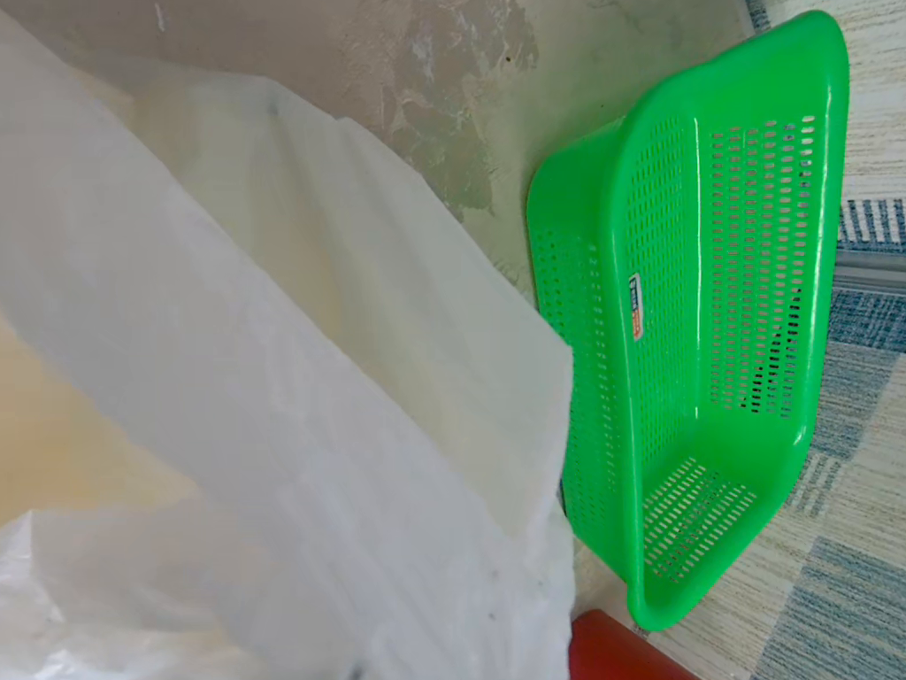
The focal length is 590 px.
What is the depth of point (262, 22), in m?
0.27
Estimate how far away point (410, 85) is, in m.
0.33
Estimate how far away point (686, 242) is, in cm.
51.6
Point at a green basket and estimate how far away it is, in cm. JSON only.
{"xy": [684, 209], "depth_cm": 50.1}
